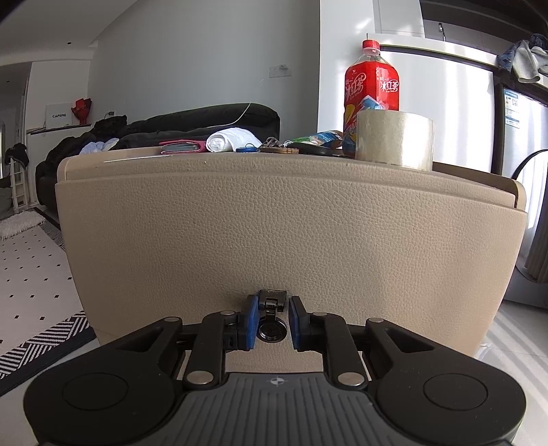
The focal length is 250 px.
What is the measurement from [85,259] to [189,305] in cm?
11.3

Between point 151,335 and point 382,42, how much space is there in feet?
3.54

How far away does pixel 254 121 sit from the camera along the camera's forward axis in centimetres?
136.1

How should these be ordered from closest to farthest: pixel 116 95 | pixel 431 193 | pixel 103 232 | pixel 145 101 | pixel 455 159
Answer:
pixel 431 193 → pixel 103 232 → pixel 455 159 → pixel 145 101 → pixel 116 95

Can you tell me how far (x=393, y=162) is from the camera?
0.718ft

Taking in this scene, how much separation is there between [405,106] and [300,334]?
3.122ft

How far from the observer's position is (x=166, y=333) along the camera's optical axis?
0.08 metres

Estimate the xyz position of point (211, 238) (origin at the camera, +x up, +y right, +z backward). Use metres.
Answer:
(0.003, -0.042, -0.162)

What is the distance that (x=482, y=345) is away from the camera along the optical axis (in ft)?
0.56

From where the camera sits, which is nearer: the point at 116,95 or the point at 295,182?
the point at 295,182

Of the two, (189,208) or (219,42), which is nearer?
(189,208)

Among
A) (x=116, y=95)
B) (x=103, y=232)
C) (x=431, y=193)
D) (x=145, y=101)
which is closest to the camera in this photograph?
(x=431, y=193)

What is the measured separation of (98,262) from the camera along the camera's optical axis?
0.18m

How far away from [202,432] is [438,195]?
0.17m

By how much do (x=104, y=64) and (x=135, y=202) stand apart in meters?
4.13

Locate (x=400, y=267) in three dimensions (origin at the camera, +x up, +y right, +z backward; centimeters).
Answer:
(-1.6, 8.2, -15.3)

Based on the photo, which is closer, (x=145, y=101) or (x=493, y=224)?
(x=493, y=224)

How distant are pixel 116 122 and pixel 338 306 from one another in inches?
116.51

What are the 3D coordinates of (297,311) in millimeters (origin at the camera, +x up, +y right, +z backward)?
(-31, 10, -112)

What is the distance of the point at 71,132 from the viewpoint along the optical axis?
2.78m

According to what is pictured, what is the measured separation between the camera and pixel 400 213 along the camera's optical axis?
143 millimetres

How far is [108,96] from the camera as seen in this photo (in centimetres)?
249.4

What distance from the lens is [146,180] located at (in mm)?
159
